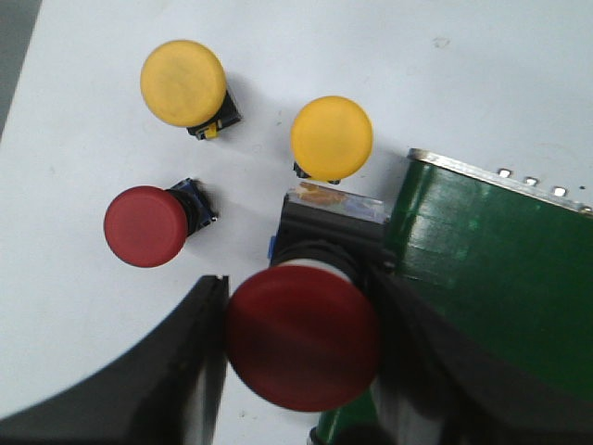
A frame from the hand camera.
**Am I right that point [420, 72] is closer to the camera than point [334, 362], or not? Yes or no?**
no

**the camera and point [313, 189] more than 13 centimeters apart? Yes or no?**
yes

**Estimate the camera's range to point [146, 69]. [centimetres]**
20.7 centimeters

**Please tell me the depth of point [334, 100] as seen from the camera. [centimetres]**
20.9 centimeters

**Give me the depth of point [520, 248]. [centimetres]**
21.7 centimeters

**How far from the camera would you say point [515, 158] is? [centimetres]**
28.4 centimeters

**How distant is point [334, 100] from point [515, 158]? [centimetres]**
14.2 centimeters

